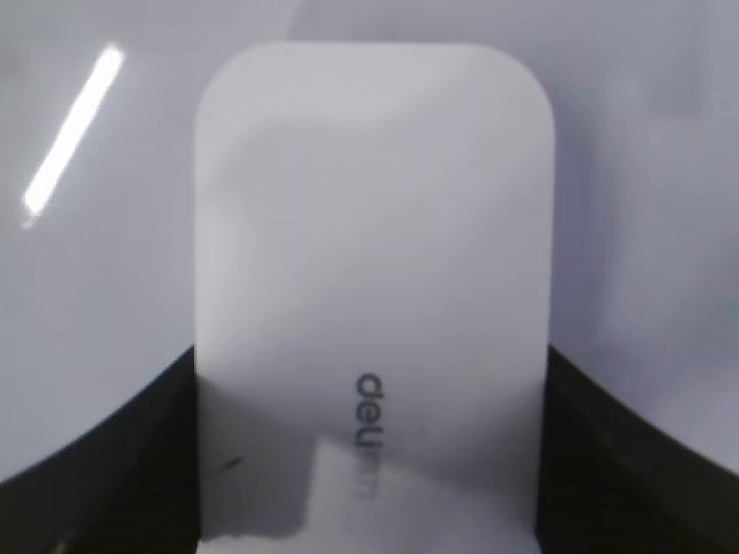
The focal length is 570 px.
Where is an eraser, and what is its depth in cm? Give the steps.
Position in the image: (370, 231)
Opposite edges: (195, 298), (549, 298)
Size in the image = 549 − 195 = 354 px
Real size ≈ 5.9 cm
Distance from the camera = focal length × real size ÷ size in the image = 570 × 5.9 ÷ 354 = 9.5 cm
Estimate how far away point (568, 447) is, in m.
0.089
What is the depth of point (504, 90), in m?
0.094
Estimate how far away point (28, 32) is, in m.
0.140
